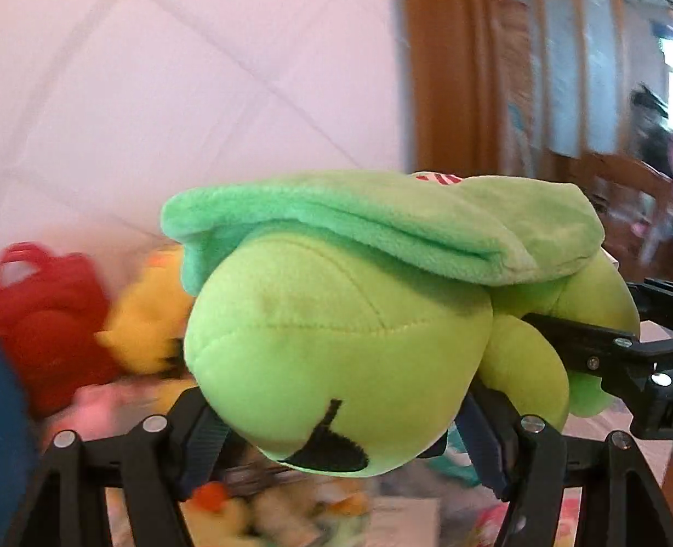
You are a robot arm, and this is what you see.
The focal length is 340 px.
### Judging by depth only, is pixel 164,176 nearer to the viewer than the green plush toy near 342,336?
no

### Going by depth from the camera, is pixel 102,33 the nearer one relative to pixel 514,458?
no

### what is distance of pixel 216,540 to the camera
around 8.9 inches

### distance from camera to pixel 152,283?
around 16.0 inches

### Please tell me the depth of pixel 286,422 as seen from the camera.
around 3.1 inches

### How far back from the lens is pixel 608,323?
around 4.2 inches

